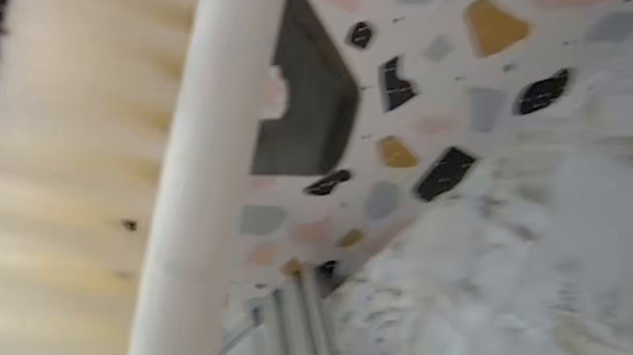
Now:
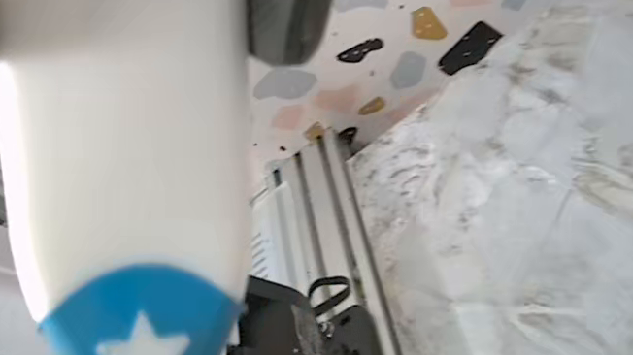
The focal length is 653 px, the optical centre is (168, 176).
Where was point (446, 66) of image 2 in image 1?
[423, 192]
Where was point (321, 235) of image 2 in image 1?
out of view
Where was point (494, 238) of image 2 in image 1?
out of view
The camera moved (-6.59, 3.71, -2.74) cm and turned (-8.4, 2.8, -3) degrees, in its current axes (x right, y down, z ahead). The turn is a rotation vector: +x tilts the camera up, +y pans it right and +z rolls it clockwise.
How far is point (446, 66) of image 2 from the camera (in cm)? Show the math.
Match in image 1: (423, 192)
Lens distortion: small, but non-square pixels can throw off triangulation
Depth: about 63.1 cm
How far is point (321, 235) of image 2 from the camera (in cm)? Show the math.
Match in image 1: out of view, so can't triangulate
Depth: about 60.2 cm
